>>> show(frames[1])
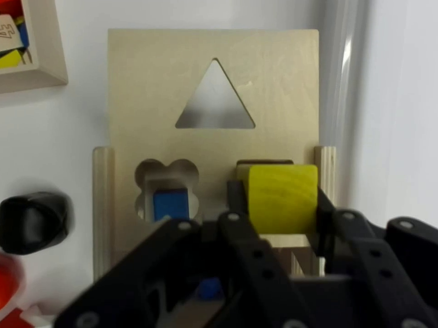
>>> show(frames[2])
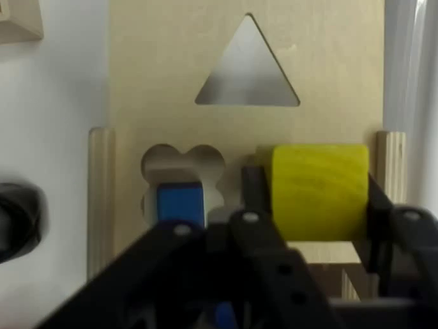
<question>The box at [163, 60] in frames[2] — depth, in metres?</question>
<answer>Approximately 0.212 meters.</answer>
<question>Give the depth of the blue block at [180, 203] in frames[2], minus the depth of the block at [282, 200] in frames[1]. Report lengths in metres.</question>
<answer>0.159 meters.</answer>
